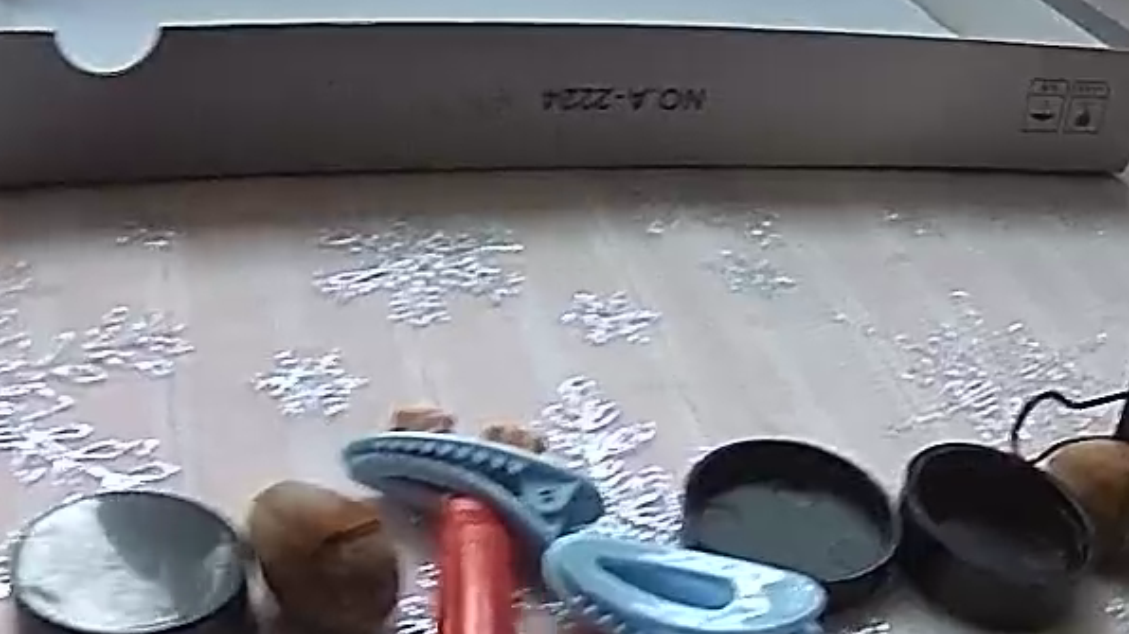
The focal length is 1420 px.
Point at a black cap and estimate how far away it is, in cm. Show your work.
Location: (133, 587)
Edges: (14, 612), (248, 582)
Size in the image = √((248 - 14)² + (612 - 582)²) = 236 px
Real size ≈ 3.1 cm
Depth = focal length × real size / size in the image = 1420 × 3.1 / 236 = 18.7 cm
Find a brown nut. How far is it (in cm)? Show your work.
Location: (322, 555)
Edges: (254, 563), (400, 563)
Size in the image = 400 - 254 = 146 px
Real size ≈ 1.9 cm
Depth = focal length × real size / size in the image = 1420 × 1.9 / 146 = 18.5 cm
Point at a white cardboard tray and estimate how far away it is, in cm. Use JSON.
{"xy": [529, 112], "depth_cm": 29.6}
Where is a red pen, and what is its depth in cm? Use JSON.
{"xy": [474, 619], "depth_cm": 18.0}
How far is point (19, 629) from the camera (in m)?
0.18
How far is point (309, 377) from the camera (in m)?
0.24
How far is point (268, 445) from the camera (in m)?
0.22
